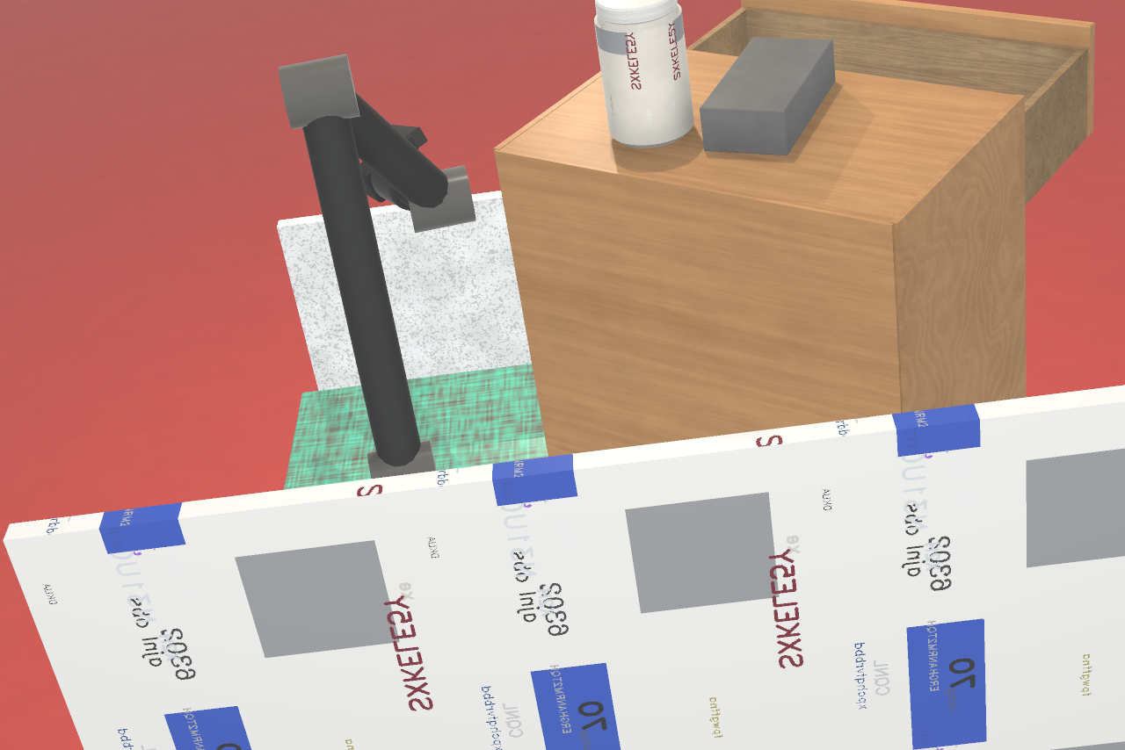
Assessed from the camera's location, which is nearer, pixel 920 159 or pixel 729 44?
pixel 920 159

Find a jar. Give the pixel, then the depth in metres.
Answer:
[644,71], 1.613 metres

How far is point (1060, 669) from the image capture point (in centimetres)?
140.8

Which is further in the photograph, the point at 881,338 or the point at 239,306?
the point at 239,306

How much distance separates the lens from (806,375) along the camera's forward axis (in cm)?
161.9

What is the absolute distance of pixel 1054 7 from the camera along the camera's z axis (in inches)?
192.21

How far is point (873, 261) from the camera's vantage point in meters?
1.51

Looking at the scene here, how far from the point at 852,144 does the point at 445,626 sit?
57.4cm

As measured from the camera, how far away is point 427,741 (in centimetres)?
143.8

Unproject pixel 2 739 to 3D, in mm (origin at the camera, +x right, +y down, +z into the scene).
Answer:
(-922, 600, 2996)

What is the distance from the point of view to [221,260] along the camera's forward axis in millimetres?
4326

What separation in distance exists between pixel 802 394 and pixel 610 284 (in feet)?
0.69

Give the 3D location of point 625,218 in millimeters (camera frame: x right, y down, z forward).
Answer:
(57, -142, 1648)

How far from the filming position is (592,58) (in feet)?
16.51

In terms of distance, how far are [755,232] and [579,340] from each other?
26.7cm

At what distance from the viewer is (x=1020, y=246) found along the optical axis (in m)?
1.72

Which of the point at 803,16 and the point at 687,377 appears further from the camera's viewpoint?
the point at 803,16

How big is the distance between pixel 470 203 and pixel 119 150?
3208 mm
